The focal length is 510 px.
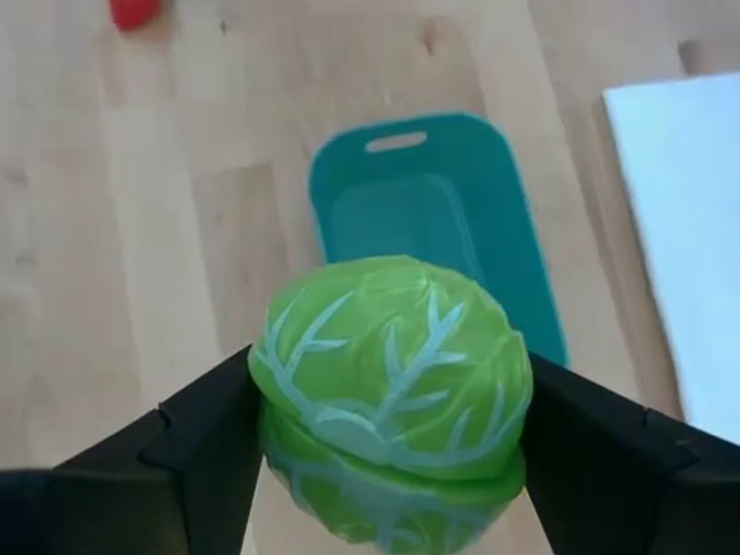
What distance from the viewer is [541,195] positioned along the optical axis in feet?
1.049

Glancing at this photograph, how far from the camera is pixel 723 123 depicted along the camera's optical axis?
0.334 m

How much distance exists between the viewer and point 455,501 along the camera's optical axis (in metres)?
0.081

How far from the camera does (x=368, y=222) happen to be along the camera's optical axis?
0.986ft

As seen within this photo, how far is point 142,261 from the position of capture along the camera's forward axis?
0.932 feet

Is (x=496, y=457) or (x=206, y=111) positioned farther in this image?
(x=206, y=111)

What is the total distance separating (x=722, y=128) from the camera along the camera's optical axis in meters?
0.334

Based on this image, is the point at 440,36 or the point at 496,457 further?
the point at 440,36

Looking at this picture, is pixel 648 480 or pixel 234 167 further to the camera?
pixel 234 167

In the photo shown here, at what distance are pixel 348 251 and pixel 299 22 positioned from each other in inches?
6.00

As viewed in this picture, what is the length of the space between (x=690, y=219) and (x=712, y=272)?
0.114 feet

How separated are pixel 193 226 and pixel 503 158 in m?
0.177

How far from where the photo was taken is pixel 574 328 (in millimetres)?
308

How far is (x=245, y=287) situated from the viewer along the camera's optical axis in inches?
11.36

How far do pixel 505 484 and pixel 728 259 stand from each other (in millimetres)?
309

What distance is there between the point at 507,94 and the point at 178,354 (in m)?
0.258

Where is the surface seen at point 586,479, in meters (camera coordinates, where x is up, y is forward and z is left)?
(-0.030, 0.076, -0.032)

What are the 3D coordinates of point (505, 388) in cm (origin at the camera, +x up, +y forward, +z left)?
(-1.8, 8.1, -2.1)

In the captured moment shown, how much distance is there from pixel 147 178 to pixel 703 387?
0.350 metres

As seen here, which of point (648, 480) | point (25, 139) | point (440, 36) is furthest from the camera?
point (440, 36)

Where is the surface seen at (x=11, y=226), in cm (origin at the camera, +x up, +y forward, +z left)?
(2.9, 27.8, 20.6)

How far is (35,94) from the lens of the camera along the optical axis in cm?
29.1

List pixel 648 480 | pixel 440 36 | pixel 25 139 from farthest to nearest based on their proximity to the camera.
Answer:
pixel 440 36
pixel 25 139
pixel 648 480
